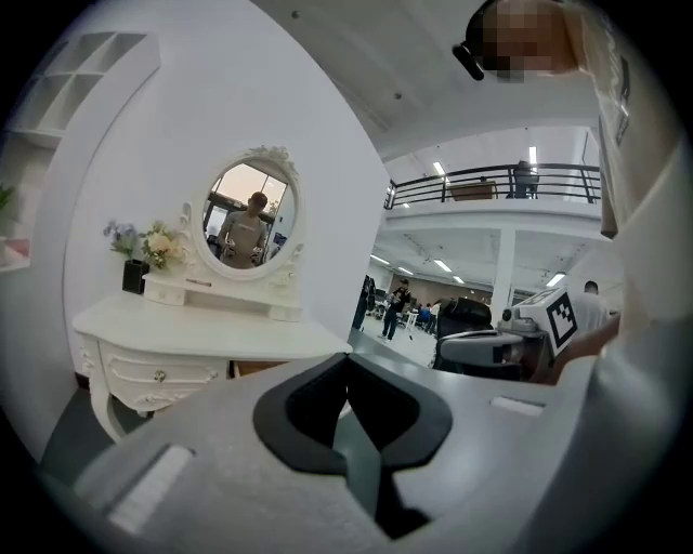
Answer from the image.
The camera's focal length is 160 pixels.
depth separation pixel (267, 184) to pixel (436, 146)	2.93 metres.
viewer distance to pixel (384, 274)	5.43 metres.
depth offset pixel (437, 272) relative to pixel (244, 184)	4.69 metres.
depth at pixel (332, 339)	0.76 metres.
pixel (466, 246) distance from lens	3.42 metres.
